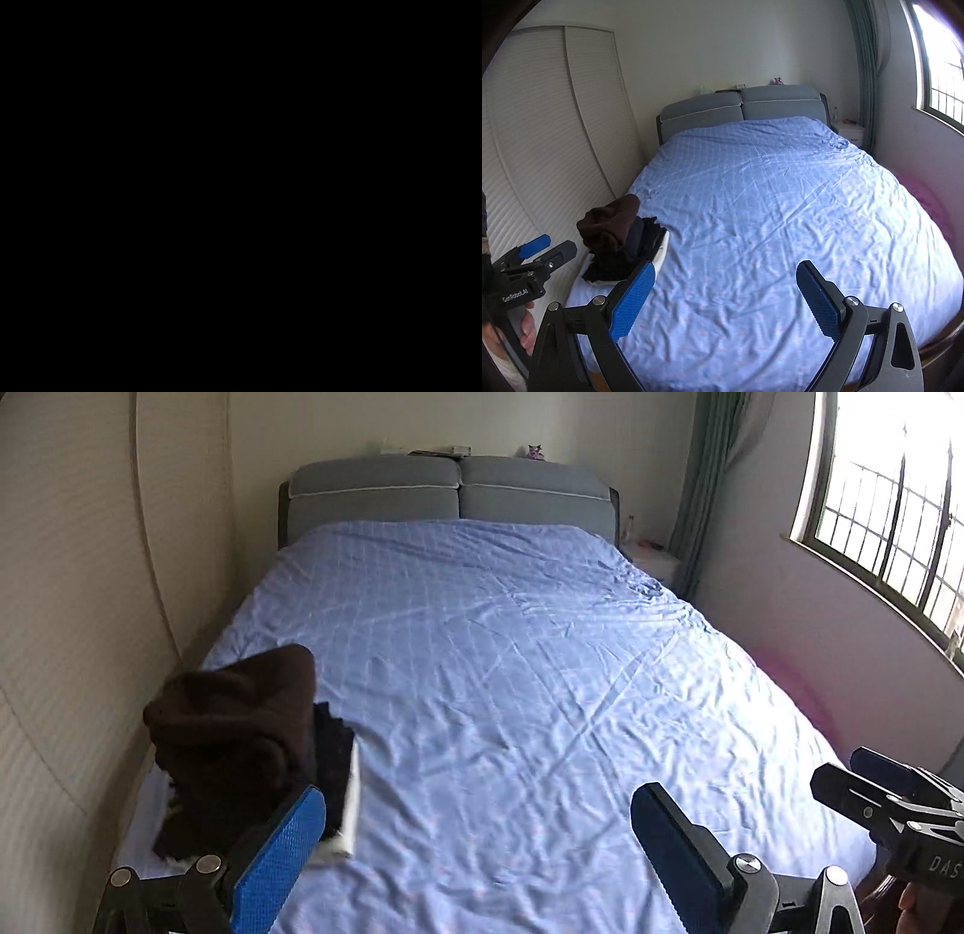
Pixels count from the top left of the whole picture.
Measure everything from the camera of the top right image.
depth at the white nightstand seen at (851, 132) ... 164.6 centimetres
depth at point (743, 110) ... 167.8 centimetres
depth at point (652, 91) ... 181.1 centimetres
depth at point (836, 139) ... 121.8 centimetres
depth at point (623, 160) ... 184.7 centimetres
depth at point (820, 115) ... 155.4 centimetres
